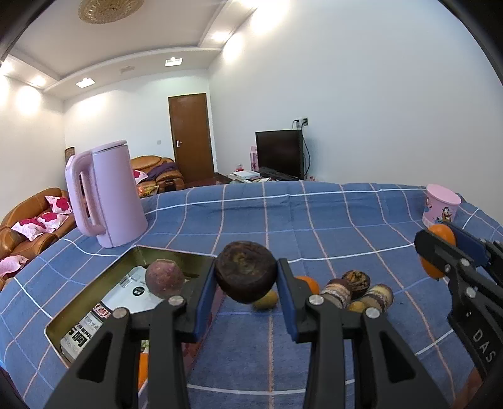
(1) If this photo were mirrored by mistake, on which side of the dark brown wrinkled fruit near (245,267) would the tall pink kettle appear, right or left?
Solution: Right
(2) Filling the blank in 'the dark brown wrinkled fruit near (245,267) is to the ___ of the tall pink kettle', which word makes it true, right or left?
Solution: Right
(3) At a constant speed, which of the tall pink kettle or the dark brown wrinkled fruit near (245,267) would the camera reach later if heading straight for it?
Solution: The tall pink kettle
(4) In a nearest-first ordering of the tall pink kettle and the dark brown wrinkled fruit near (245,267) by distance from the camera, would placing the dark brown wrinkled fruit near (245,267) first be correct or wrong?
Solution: Correct
